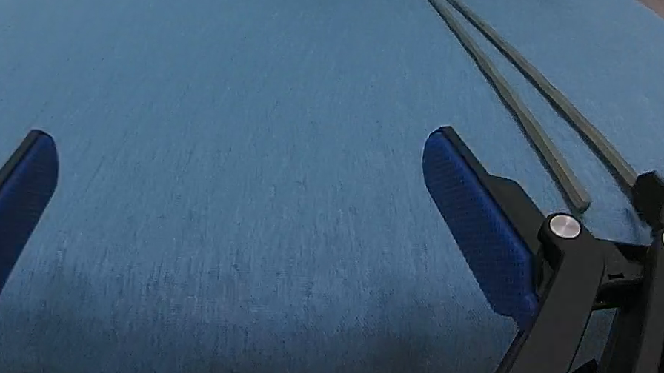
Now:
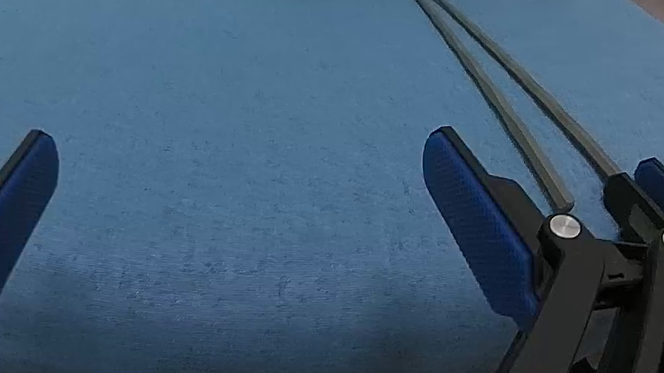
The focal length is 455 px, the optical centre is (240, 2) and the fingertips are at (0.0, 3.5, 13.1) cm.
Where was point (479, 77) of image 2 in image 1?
[496, 80]
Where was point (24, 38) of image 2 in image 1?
[40, 42]
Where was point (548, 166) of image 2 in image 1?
[565, 167]
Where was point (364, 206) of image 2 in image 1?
[385, 209]
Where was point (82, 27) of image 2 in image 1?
[98, 32]
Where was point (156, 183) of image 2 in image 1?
[176, 187]
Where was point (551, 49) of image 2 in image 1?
[565, 51]
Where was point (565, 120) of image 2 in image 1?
[581, 122]
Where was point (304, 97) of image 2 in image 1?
[324, 101]
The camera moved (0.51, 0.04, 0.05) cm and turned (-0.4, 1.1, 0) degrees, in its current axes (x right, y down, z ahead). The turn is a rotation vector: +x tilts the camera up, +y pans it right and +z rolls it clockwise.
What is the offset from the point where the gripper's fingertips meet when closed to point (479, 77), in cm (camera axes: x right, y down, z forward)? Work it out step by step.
In image 1: (496, 80)
Lens distortion: too large to triangulate
Depth by eye ≈ 21.6 cm
Right of the camera ≈ 12.7 cm
Down from the camera ≈ 4.0 cm
Offset = (right, down, depth) - fingertips = (12.7, 4.0, 21.6) - (0.0, 3.5, 13.1) = (12.7, 0.5, 8.5) cm
Between the fingers? no
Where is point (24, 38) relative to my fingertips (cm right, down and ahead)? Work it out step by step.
In image 1: (40, 42)
Lens distortion: too large to triangulate
Depth by eye ≈ 25.2 cm
Right of the camera ≈ -13.1 cm
Down from the camera ≈ 2.2 cm
Offset = (right, down, depth) - fingertips = (-13.1, 2.2, 25.2) - (0.0, 3.5, 13.1) = (-13.1, -1.3, 12.1) cm
Between the fingers? no
